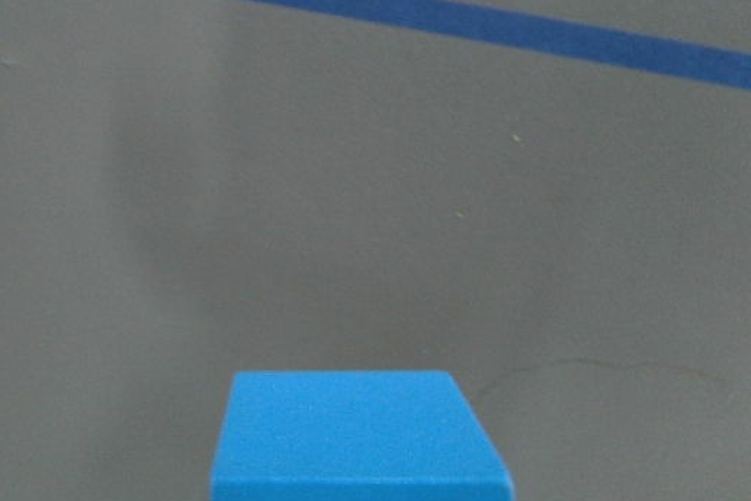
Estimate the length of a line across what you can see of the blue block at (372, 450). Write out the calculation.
Physical size ≈ 4.9 cm
Endpoints: (217, 450), (494, 450)
Size in the image = 494 − 217 = 277 px
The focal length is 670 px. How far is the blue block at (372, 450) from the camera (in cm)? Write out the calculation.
Depth = focal length × physical size / size in the image = 670 × 4.9 / 277 = 11.9 cm
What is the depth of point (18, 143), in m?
0.230
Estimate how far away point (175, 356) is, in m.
0.232
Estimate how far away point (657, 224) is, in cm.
21.4
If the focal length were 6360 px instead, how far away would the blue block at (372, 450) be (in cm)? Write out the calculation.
Depth = focal length × physical size / size in the image = 6360 × 4.9 / 277 = 112.5 cm
